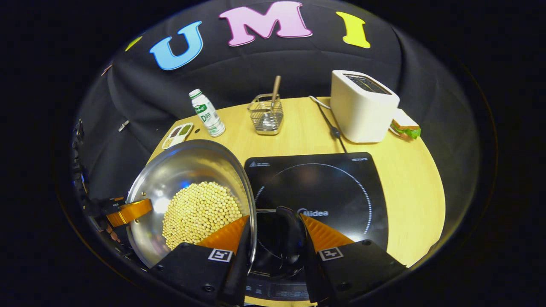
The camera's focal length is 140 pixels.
Please tell me whether the point at <199, 231> or the induction cooktop at <324, 187> is farther from the camera. -> The induction cooktop at <324, 187>.
If you measured from the camera, would the point at <230, 59> or the point at <273, 118> be closer? -> The point at <273, 118>.
Is the point at <214, 125> further away from the camera than the point at <383, 171>? -> Yep.
What's the straight distance from the induction cooktop at <324, 187> over to the point at <368, 160>? -> 12.1cm.
